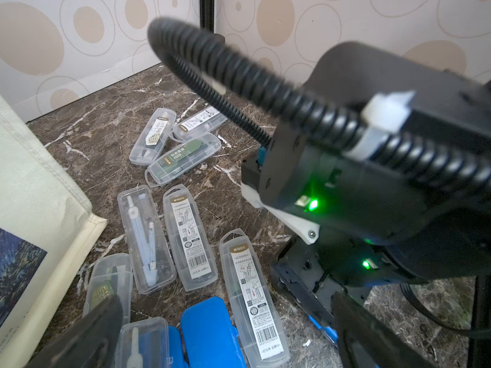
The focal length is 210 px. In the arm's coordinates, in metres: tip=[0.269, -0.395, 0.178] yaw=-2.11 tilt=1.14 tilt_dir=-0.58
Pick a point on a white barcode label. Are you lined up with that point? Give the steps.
White barcode label: pixel (198, 264)
Going straight down, the gripper lands at: (216, 338)
Offset right in the image ≈ -0.023 m
Offset up in the image ≈ 0.067 m
Image right, in the arm's axes = (cos(yaw), sin(yaw)) = (cos(-2.11), sin(-2.11)) = (-0.513, -0.858)
Image up, in the arm's axes = (-sin(yaw), cos(yaw)) = (0.858, -0.513)
Move = offset right × image right + offset up × image up = -0.023 × (-0.513, -0.858) + 0.067 × (0.858, -0.513) = (0.069, -0.015) m
Goal = tip + move = (0.269, -0.395) + (0.069, -0.015) = (0.338, -0.410) m
Length of the move = √(0.069² + (-0.015)²) = 0.071 m
Lined up (within 0.02 m)? 0.071 ≥ 0.02, so no
